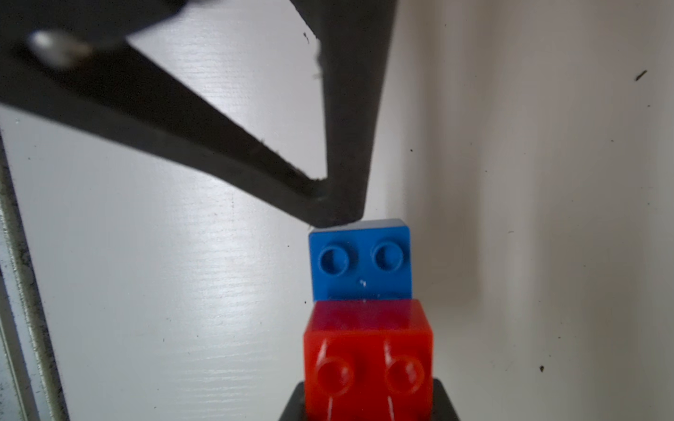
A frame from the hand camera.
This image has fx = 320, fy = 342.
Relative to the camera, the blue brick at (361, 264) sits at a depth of 9.0 cm.
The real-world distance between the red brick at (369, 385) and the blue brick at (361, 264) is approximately 3.0 cm.
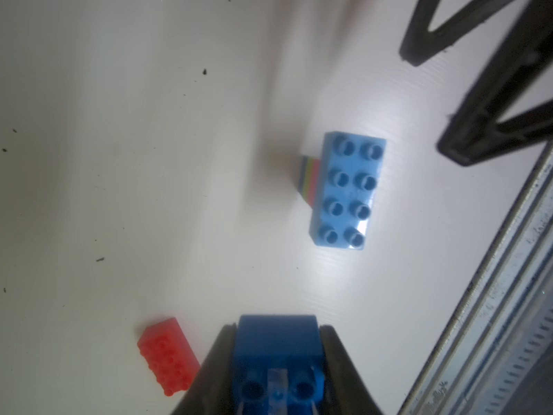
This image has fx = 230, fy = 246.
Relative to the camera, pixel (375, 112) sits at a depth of 19.5 cm.
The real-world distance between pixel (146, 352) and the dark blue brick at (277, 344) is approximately 19.5 cm.
